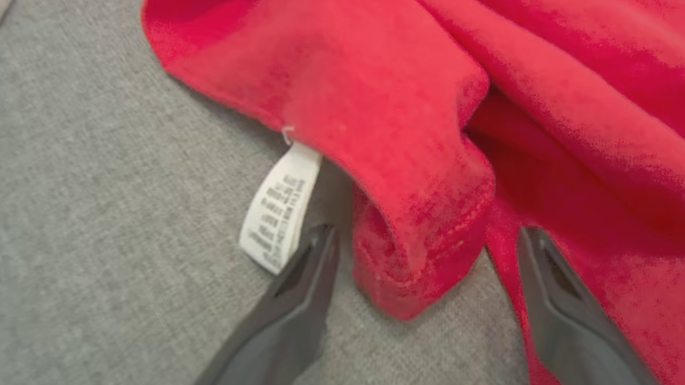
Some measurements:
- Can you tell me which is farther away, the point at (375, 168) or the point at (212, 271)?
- The point at (212, 271) sits farther back.
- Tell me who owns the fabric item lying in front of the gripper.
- I can't tell who owns it from the photo.
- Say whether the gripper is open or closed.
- The gripper is open, with its two fingers spread apart.
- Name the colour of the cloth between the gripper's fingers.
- Bright red
